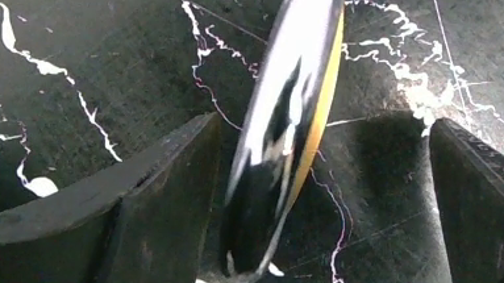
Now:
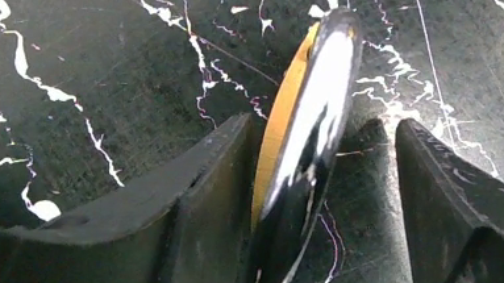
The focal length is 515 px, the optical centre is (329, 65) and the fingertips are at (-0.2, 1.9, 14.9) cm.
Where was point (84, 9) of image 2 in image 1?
out of view
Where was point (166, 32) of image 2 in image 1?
out of view
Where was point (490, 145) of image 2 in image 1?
out of view
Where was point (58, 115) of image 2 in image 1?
[49, 89]
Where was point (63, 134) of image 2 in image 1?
[56, 109]
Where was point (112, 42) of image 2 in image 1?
[101, 11]
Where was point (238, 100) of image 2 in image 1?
[236, 68]
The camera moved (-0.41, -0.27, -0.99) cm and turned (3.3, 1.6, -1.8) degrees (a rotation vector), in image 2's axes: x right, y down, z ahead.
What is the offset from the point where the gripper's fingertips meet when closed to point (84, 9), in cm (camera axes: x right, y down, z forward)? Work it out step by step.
Match in image 1: out of view, so can't triangulate
Depth ≈ 17.2 cm
Right of the camera = (x - centre x) · depth / focal length = (84 - 329) · 17.2 / 515 = -8.2 cm
Down from the camera = (y - centre y) · depth / focal length = (9 - 65) · 17.2 / 515 = -1.9 cm
From the fingertips = (right, down, depth) - fingertips = (-8.2, -1.9, 17.2) - (-0.2, 1.9, 14.9) = (-8.0, -3.8, 2.3) cm
Between the fingers? no
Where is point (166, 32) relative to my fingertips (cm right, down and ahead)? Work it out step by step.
Match in image 1: out of view, so can't triangulate
Depth ≈ 17.3 cm
Right of the camera = (x - centre x) · depth / focal length = (166 - 329) · 17.3 / 515 = -5.5 cm
Down from the camera = (y - centre y) · depth / focal length = (32 - 65) · 17.3 / 515 = -1.1 cm
From the fingertips = (right, down, depth) - fingertips = (-5.5, -1.1, 17.3) - (-0.2, 1.9, 14.9) = (-5.3, -3.0, 2.4) cm
Between the fingers? no
